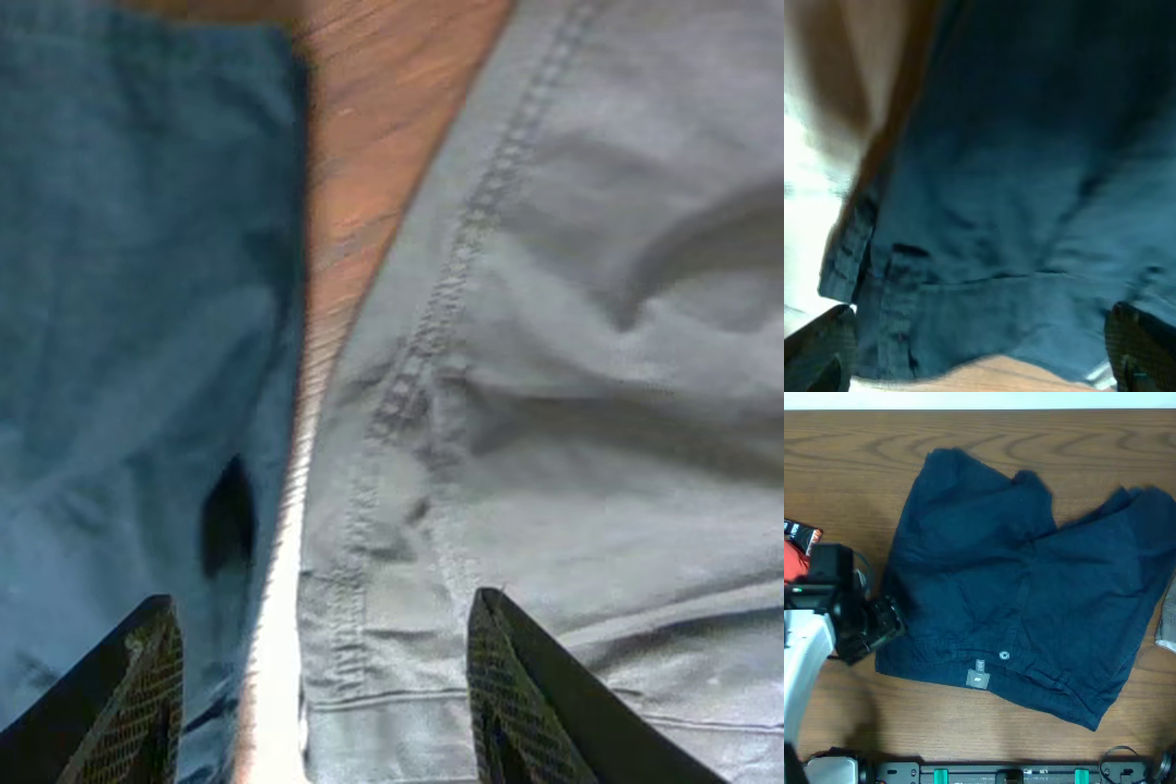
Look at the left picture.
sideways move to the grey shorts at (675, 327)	4.6 inches to the right
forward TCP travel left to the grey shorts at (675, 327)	5.9 inches
